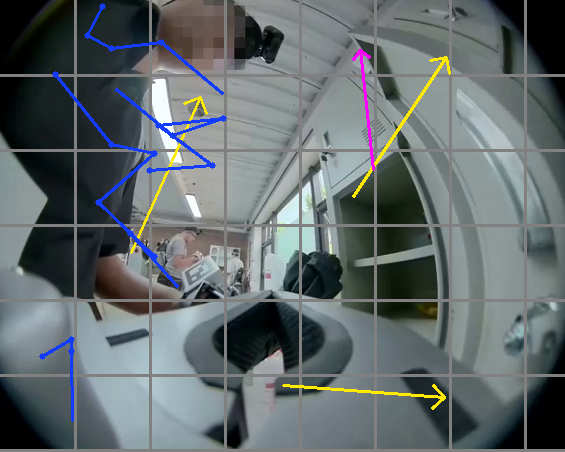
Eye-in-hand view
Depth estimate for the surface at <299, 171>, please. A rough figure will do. 2.2 m.
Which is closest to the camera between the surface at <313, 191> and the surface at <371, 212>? The surface at <371, 212>.
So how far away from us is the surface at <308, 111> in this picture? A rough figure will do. 1.4 m.
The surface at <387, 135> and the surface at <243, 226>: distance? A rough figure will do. 4.6 m.
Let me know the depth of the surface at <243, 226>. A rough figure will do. 4.6 m.
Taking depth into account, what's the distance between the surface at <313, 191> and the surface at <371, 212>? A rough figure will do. 1.4 m.
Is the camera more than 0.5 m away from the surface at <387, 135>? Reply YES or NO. NO.
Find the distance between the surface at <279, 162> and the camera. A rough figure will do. 2.3 m.
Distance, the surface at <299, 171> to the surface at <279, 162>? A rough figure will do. 0.4 m.
